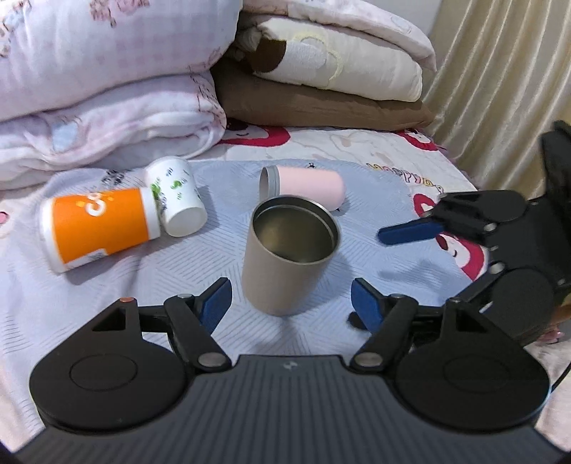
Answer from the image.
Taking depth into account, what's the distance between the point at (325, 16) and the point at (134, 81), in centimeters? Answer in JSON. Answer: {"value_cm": 39.9}
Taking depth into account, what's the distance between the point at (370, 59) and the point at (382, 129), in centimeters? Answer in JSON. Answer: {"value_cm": 22.3}
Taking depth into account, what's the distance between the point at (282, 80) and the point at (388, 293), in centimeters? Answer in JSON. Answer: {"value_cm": 45.5}
